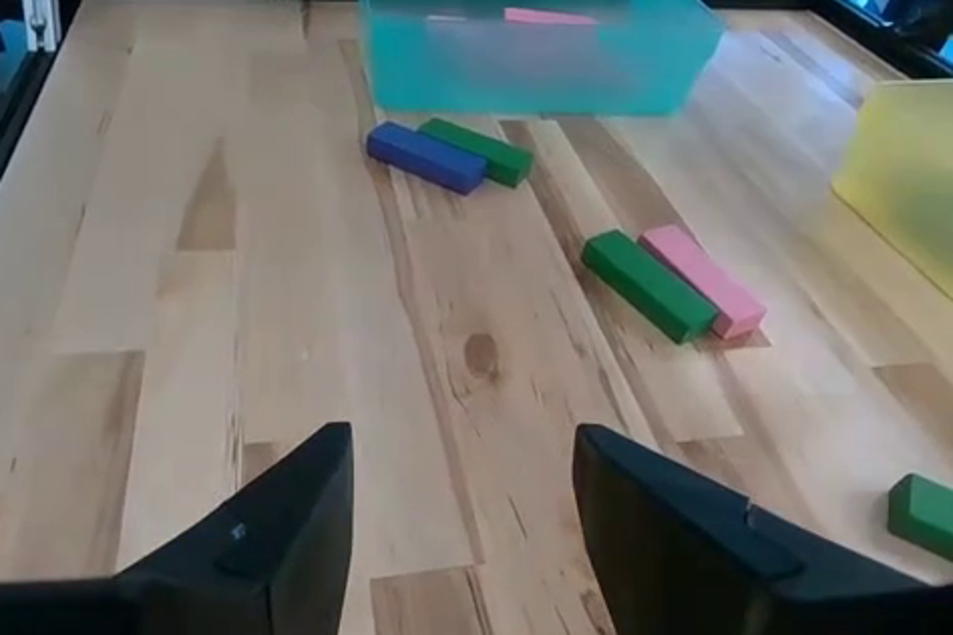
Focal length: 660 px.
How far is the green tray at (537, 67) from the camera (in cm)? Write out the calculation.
Physical size ≈ 24.5 cm
Edges: (364, 46), (716, 46)
Size in pixels = 716 - 364 = 352 px
Distance from the camera = focal length · physical size / size in pixels = 660 · 24.5 / 352 = 45.9 cm
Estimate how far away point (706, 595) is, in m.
0.07
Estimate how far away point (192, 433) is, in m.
0.27
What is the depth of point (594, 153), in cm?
45.0
